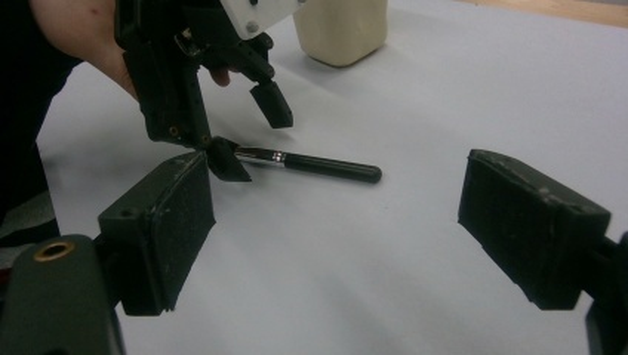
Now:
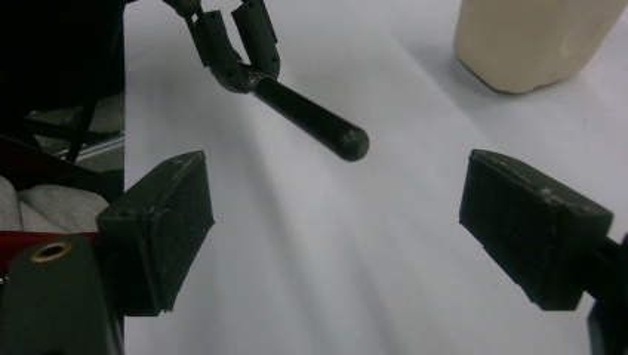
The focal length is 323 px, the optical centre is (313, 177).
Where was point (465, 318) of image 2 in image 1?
[341, 197]
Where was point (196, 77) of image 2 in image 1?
[104, 123]
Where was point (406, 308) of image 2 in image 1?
[301, 206]
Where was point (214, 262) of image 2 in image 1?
hidden
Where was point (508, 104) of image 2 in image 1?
[347, 72]
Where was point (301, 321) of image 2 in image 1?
[227, 242]
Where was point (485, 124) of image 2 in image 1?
[333, 88]
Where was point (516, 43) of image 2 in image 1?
[330, 29]
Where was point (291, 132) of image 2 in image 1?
hidden
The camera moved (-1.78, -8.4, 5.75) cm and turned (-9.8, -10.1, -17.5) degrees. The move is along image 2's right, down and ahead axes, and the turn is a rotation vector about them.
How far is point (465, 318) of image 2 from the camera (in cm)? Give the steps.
In image 1: (341, 197)
Lens distortion: small
Corrected for the turn = (341, 197) rotated by (9.8, 10.1, 17.5) degrees = (400, 159)
Shift in y = 159 - 318 = -159 px
Pixels from centre = 159 - 177 = -18 px
Depth = (focal length * move down - pixels from centre * move ahead) / shift = (323 * (-8.4) - (-18) * 5.75) / (-159) = (-2713.2 - (-103.5)) / (-159) = -2609.7 / (-159) = 16.4 cm
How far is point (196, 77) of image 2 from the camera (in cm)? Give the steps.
In image 1: (104, 123)
Lens distortion: small
Corrected for the turn = (104, 123) rotated by (9.8, 10.1, 17.5) degrees = (200, 21)
Shift in y = 21 - 77 = -56 px
Pixels from centre = 21 - 177 = -156 px
Depth = (focal length * move down - pixels from centre * move ahead) / shift = (323 * (-8.4) - (-156) * 5.75) / (-56) = (-2713.2 - (-897)) / (-56) = -1816.2 / (-56) = 32.4 cm
